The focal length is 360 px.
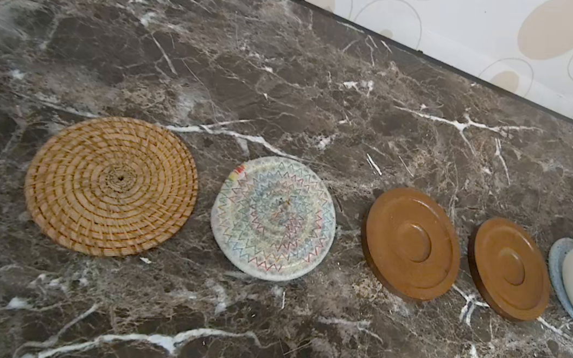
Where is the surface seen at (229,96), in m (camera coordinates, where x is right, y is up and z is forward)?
(-0.050, 0.074, 0.373)

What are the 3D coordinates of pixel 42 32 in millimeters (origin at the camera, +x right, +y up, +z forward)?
(-191, 111, 349)

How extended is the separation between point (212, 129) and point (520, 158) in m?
0.410

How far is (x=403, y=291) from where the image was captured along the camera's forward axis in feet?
1.043

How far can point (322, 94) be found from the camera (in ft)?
1.342

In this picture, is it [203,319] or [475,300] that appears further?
[475,300]

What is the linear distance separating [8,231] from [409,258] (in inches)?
11.88

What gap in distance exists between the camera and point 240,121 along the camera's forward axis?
363mm

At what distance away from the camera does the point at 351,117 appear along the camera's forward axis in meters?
0.406

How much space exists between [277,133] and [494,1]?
1.163 feet

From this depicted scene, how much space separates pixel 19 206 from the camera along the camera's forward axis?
0.288 meters

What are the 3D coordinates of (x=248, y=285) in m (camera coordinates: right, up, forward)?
(-0.026, -0.078, 0.299)

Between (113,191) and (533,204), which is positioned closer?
(113,191)

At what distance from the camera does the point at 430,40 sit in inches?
20.39

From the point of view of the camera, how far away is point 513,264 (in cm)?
36.9

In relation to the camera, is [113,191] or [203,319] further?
[113,191]

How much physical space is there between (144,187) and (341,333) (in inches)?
7.42

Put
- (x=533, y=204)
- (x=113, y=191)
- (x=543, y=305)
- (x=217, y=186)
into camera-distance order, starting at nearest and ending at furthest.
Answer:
(x=113, y=191), (x=217, y=186), (x=543, y=305), (x=533, y=204)

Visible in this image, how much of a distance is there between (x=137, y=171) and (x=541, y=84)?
0.605 metres

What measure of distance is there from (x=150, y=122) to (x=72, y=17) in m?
0.113

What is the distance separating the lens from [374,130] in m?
0.407

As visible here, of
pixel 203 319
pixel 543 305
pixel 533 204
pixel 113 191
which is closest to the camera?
pixel 203 319

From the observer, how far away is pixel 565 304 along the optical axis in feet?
1.204
